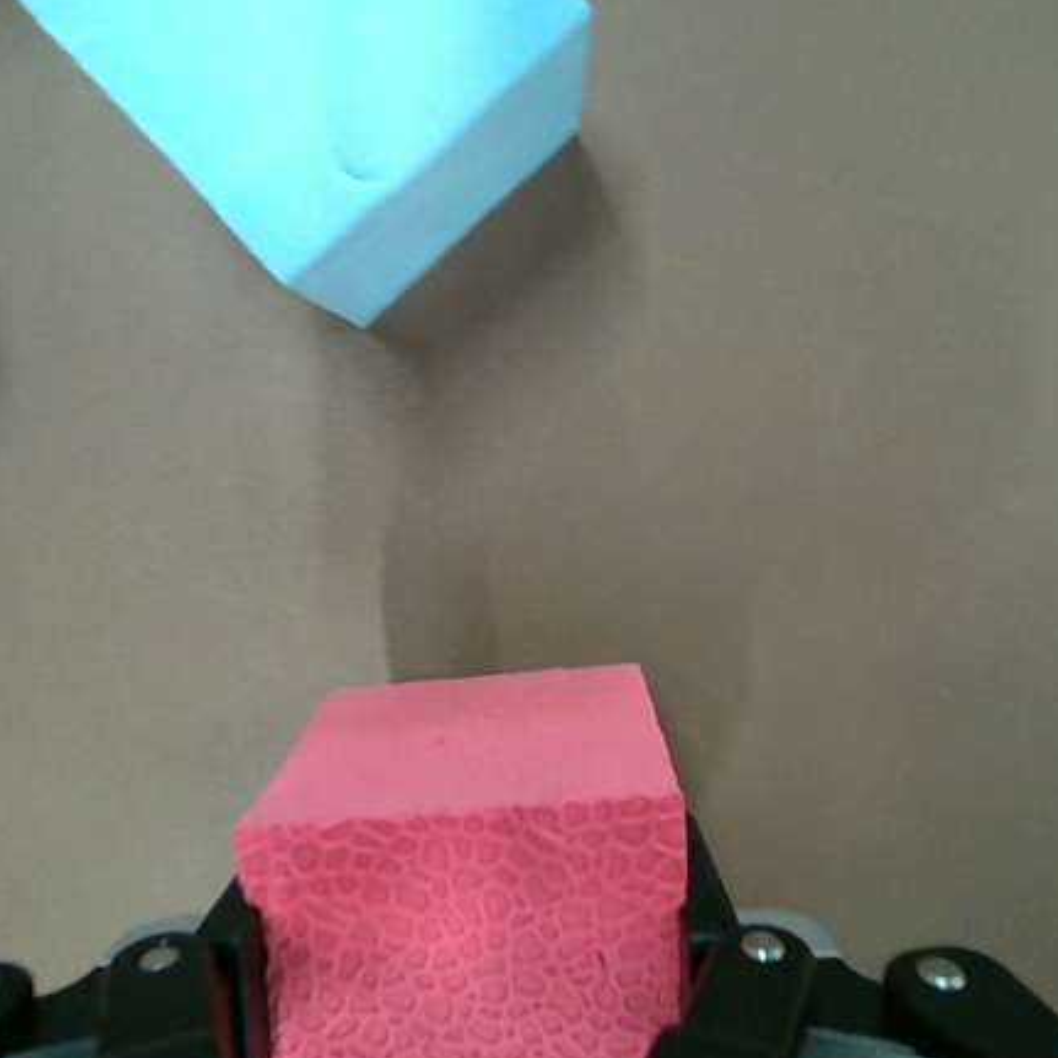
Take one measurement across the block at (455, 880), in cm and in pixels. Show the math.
Physical span: about 5.7 cm
Edges: (242, 884), (684, 877)
Span in pixels = sqrt((684 - 242)^2 + (884 - 877)^2) = 442 px
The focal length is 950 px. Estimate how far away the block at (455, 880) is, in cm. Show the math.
Depth = focal length * physical span / span in pixels = 950 * 5.7 / 442 = 12.3 cm
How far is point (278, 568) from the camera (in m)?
0.20
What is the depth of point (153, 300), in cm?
19.9
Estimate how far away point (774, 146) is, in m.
0.20
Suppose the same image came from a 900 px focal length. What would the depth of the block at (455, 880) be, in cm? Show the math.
Depth = focal length * physical span / span in pixels = 900 * 5.7 / 442 = 11.6 cm
